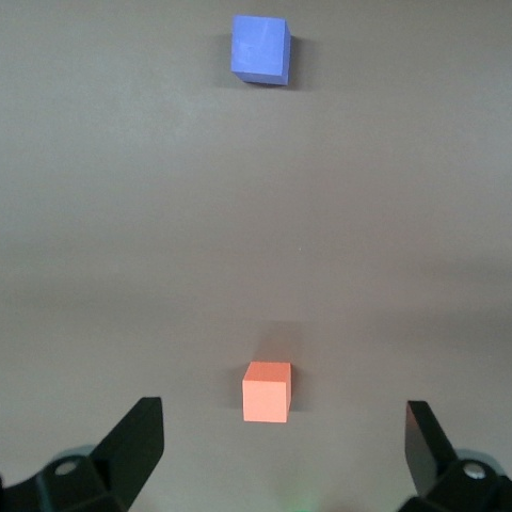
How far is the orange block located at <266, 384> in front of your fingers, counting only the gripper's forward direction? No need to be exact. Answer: Approximately 15 inches.
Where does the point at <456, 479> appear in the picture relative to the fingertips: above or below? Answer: In the picture, the point at <456, 479> is below the fingertips.
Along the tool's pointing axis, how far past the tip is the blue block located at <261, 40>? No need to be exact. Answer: 13 inches along the approach axis.
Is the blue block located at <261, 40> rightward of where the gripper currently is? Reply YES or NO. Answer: NO
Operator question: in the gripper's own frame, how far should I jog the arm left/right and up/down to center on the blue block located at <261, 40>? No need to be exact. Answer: In the end effector's frame, pointing the fingers straight at the blue block located at <261, 40> calls for a shift of 2 inches to the left and 11 inches up.
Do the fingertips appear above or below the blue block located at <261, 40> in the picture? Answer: The fingertips appear below the blue block located at <261, 40> in the picture.
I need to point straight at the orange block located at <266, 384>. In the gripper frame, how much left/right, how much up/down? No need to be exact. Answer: Move the gripper 2 inches to the left and 6 inches down.
